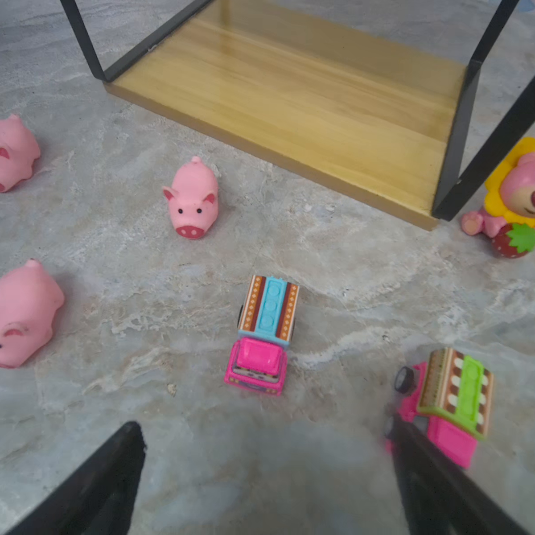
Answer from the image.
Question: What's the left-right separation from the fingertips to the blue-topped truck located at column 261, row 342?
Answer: left: 2 mm

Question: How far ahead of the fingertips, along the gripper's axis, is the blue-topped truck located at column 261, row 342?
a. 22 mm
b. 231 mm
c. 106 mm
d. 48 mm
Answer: d.

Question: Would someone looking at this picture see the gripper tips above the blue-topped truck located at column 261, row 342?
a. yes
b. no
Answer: b.

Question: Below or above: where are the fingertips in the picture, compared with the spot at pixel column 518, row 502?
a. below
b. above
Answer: b.

